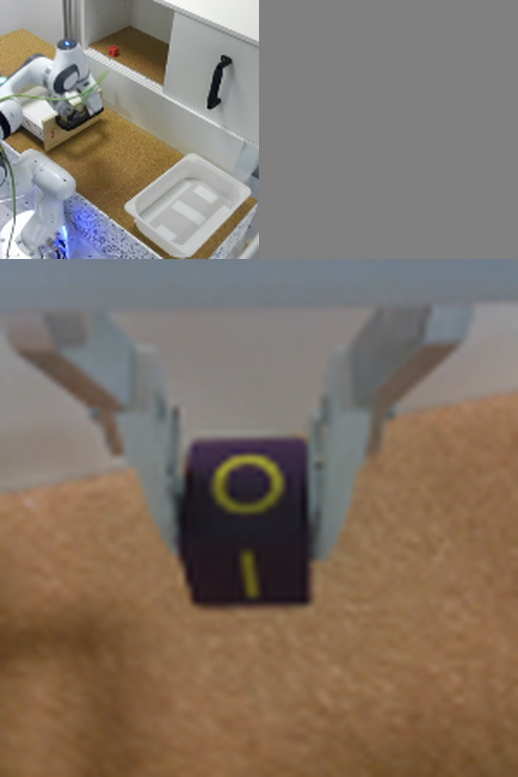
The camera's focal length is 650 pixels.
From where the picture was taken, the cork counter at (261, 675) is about 38.3 cm away.
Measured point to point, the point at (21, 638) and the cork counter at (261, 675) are 15.4 cm apart.
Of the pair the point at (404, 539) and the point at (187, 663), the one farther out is the point at (404, 539).
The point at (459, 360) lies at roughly 56.0 cm from the camera.
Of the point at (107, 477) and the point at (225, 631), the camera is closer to the point at (225, 631).
